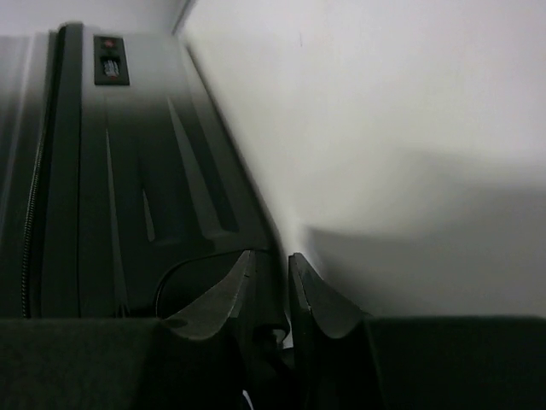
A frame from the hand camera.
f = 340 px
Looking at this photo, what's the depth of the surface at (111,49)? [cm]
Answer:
I'd estimate 27.7cm.
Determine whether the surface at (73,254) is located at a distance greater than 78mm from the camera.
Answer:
Yes.
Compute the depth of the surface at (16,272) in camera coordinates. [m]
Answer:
Roughly 0.157m from the viewpoint.
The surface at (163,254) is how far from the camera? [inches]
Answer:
Roughly 6.6in.
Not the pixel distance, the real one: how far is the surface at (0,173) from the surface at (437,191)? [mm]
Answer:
Looks like 228mm.
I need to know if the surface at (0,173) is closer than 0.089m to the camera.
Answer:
No.
